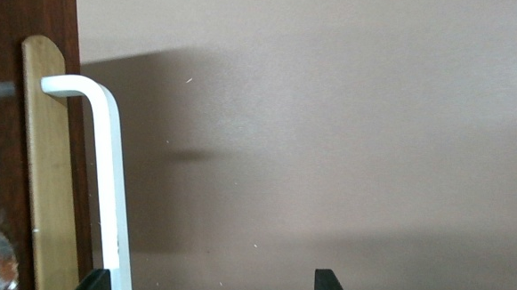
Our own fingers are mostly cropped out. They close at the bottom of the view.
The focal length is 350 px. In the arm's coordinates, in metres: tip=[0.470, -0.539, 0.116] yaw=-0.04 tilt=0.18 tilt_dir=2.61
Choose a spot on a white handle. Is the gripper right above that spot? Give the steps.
White handle: pixel (69, 84)
Where the gripper would land: (247, 223)
Offset right in the image ~ -0.063 m
Offset up in the image ~ 0.094 m
Image right, in the arm's axes = (cos(yaw), sin(yaw)) = (cos(-0.04), sin(-0.04)) = (0.999, -0.040)
Image up, in the arm's axes = (-sin(yaw), cos(yaw)) = (0.040, 0.999)
Move = offset right * image right + offset up * image up = -0.063 * (0.999, -0.040) + 0.094 * (0.040, 0.999) = (-0.059, 0.096) m
Goal = tip + move = (0.470, -0.539) + (-0.059, 0.096) = (0.411, -0.443) m
Length of the move = sqrt((-0.059)**2 + 0.096**2) = 0.113 m
Lined up (within 0.02 m)? 0.113 >= 0.02, so no
